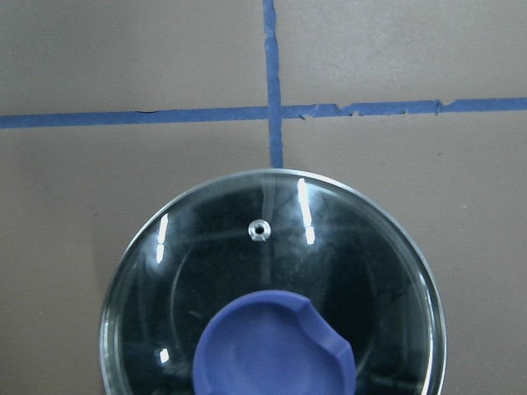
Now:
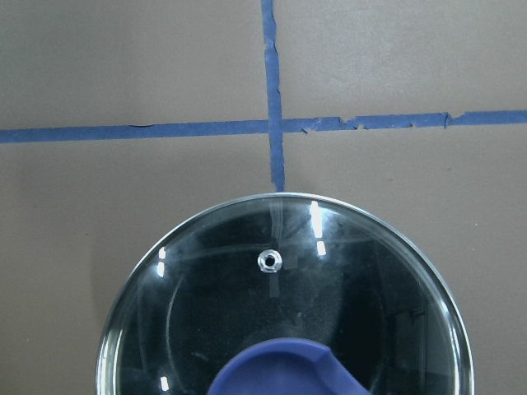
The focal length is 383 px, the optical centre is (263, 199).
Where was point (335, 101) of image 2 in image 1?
[332, 89]
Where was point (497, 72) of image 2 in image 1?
[487, 61]
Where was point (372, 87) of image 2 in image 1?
[367, 75]
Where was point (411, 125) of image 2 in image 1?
[404, 112]
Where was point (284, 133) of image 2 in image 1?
[283, 119]
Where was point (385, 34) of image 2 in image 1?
[381, 24]
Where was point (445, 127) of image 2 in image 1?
[437, 113]
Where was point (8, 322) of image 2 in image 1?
[23, 295]
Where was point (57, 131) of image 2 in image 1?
[67, 116]
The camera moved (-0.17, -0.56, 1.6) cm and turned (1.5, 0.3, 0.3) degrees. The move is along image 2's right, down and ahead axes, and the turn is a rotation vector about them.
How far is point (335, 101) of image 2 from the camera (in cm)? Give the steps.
Same point in image 1: (332, 89)
Lens distortion: small
Corrected for the turn = (332, 89) rotated by (-1.5, -0.3, -0.3) degrees = (329, 100)
Disparity in x = 329 - 335 = -6 px, too small to triangulate
Depth by eye ≈ 28.0 cm
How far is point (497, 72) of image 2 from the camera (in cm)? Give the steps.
Same point in image 1: (487, 61)
Lens distortion: small
Corrected for the turn = (487, 61) rotated by (-1.5, -0.3, -0.3) degrees = (482, 71)
Disparity in x = 482 - 497 = -15 px
Pixels from centre = 482 - 263 = 219 px
Depth = (focal length × move right - pixels from centre × move ahead) / disparity = (383 × (-0.17) - 219 × 1.6) / (-15) = (-65.11 - 350.4) / (-15) = -415.51 / (-15) = 27.7 cm
